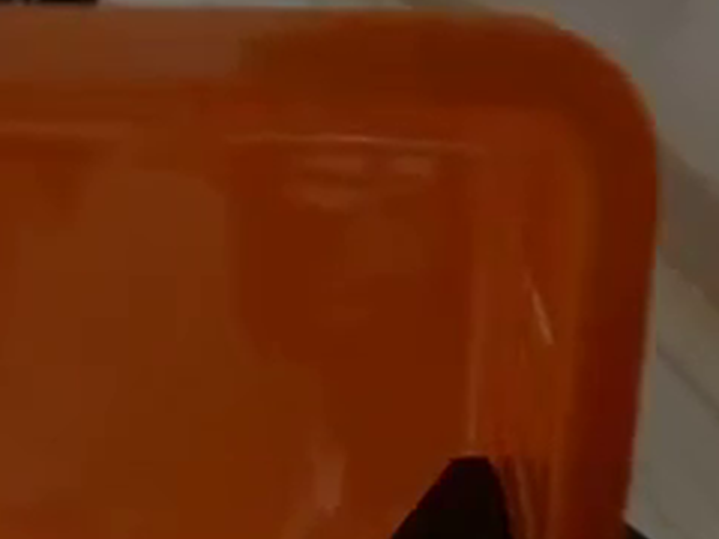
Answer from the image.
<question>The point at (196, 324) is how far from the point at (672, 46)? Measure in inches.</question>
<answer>~7.0 inches.</answer>
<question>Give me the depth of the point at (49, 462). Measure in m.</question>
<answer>~0.175 metres.</answer>
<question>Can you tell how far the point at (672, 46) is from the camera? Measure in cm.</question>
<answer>~27.8 centimetres.</answer>
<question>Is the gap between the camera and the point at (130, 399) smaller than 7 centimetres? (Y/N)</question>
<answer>N.</answer>
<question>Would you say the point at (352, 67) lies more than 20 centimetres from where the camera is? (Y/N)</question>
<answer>N.</answer>
